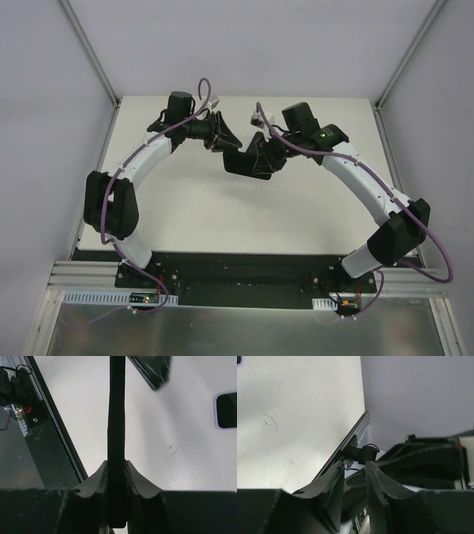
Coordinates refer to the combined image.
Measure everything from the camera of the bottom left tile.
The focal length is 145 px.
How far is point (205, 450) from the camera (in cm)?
31.0
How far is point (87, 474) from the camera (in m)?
0.41
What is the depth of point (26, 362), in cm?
46.3
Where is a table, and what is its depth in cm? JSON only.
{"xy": [174, 467], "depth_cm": 33.1}
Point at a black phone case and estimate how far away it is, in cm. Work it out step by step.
Position in the image: (228, 411)
Endpoints: (226, 393), (226, 428)
Apparent span = 428 - 393 = 35 px
Real span: about 7.0 cm
Distance from the camera = focal length * real span / apparent span = 145 * 7.0 / 35 = 29.0 cm
